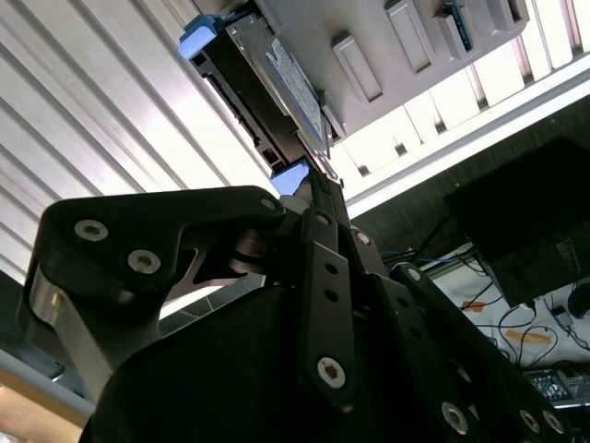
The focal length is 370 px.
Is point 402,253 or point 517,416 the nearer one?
point 517,416

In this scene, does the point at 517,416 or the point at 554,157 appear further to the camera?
the point at 554,157

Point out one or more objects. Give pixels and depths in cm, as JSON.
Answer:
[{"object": "disk", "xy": [277, 83], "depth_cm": 18.6}]

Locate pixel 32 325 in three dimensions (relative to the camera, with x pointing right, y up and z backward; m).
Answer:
(-0.059, -0.024, -0.081)

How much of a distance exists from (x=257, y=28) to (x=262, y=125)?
7.4 centimetres

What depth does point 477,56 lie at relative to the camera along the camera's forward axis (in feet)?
0.957

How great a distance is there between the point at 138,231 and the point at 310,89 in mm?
231

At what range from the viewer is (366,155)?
348mm

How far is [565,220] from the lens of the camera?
38.04 inches

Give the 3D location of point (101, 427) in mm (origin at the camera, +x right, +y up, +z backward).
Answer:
(-26, -28, -49)

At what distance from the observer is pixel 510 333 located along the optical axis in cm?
150.8

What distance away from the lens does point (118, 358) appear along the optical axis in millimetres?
64

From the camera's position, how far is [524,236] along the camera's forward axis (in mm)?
1008

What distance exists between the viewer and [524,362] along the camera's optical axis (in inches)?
63.24

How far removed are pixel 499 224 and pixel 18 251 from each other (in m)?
1.150

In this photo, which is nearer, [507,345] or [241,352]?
[241,352]

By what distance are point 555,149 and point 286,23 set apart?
3.940ft

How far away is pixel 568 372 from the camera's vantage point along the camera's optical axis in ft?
5.404
